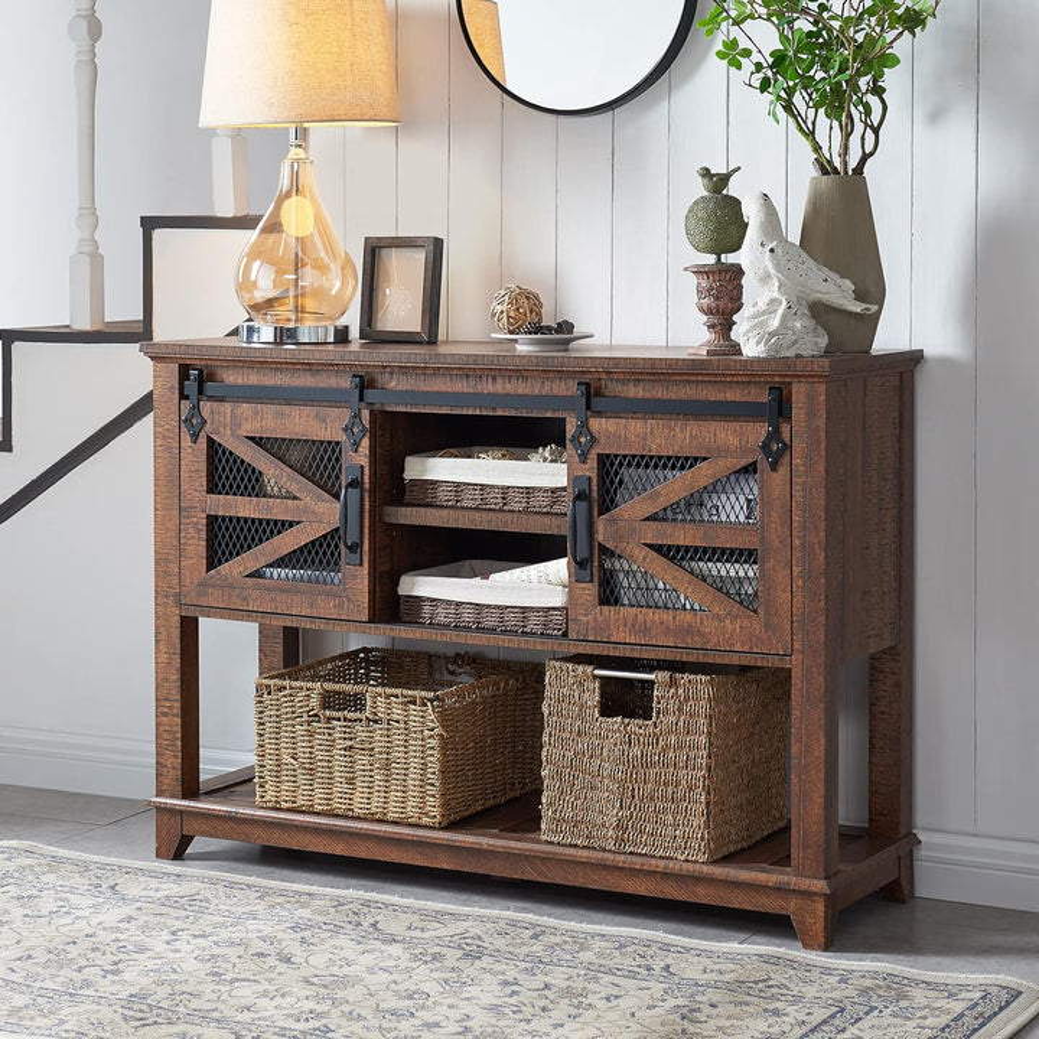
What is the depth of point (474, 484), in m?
5.212
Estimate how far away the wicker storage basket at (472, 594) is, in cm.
520.8
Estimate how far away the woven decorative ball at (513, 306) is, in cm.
553.4
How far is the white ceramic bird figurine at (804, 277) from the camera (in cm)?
483.6
